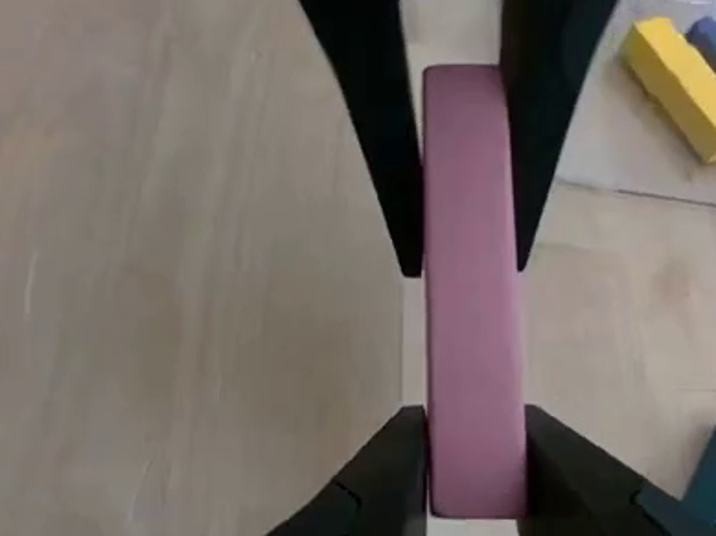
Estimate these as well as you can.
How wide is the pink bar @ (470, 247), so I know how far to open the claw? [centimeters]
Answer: 1.4 cm
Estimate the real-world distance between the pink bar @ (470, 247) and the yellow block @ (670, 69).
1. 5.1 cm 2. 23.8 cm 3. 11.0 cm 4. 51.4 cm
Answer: 2.
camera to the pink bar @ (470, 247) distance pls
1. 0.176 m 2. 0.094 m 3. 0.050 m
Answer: 2.
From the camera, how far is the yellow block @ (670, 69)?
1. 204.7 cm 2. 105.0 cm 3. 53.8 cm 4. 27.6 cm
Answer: 4.
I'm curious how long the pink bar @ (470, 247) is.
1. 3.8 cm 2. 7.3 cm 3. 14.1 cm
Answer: 2.
